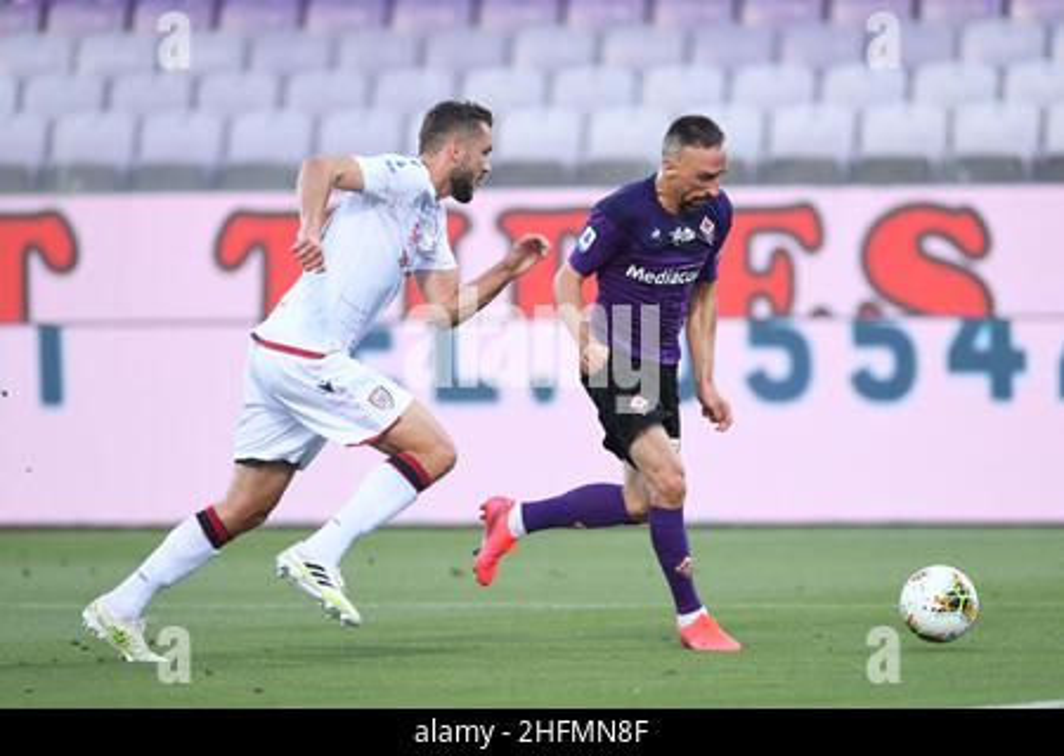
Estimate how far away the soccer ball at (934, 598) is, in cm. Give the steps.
Opposite edges: (898, 603), (980, 603)
Real size ≈ 31.3 cm
Size in the image = 980 − 898 = 82 px
Focal length ≈ 2480 px
Depth = focal length × real size / size in the image = 2480 × 31.3 / 82 = 946.6 cm
